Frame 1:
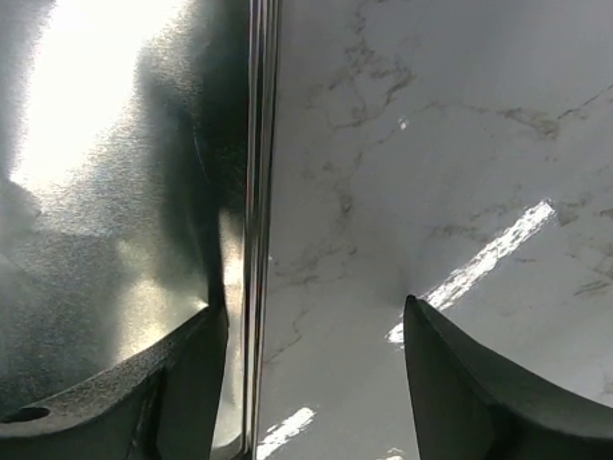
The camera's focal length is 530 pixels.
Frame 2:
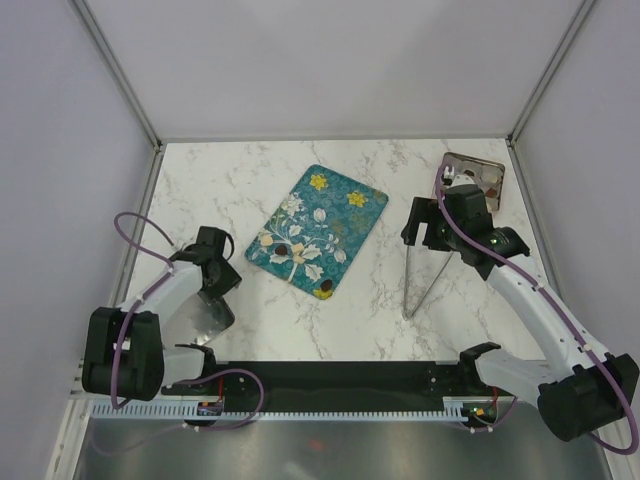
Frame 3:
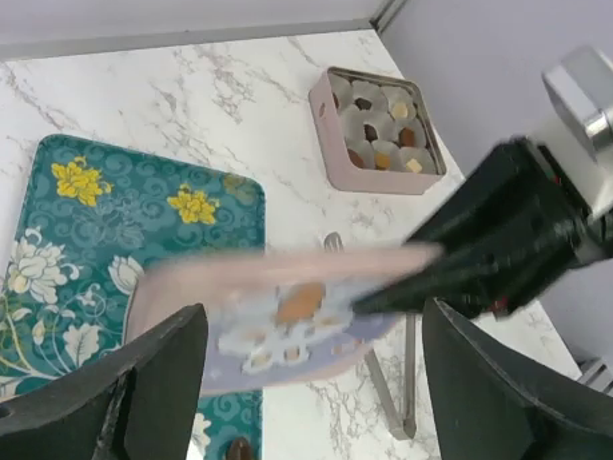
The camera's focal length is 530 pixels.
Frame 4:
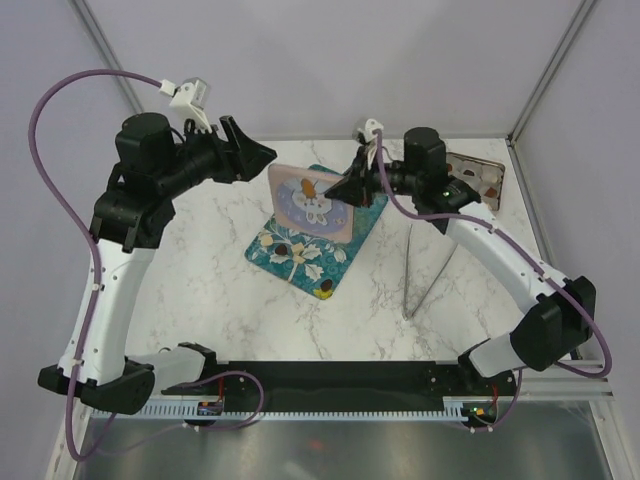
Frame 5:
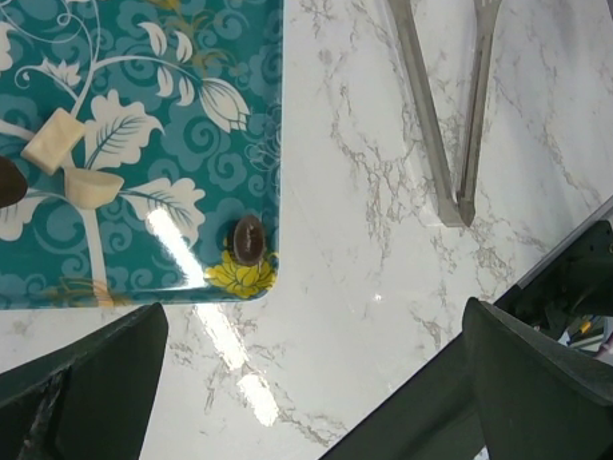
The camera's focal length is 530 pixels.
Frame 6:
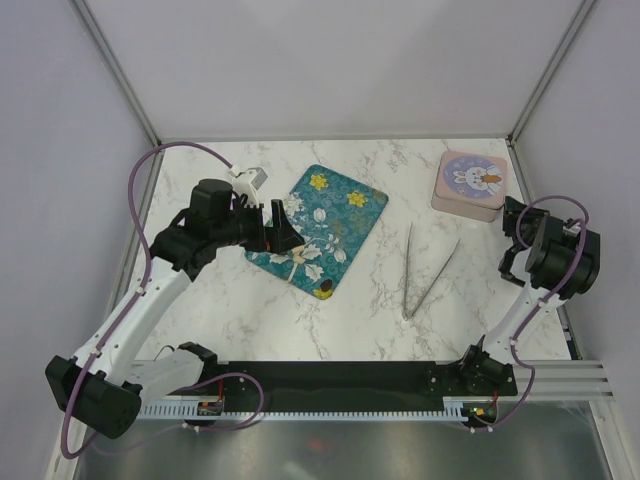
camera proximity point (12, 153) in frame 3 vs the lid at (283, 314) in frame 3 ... the lid at (283, 314) in frame 3
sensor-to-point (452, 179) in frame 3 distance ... 35 inches
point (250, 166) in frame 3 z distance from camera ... 28 inches
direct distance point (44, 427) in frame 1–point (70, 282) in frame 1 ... 3 inches
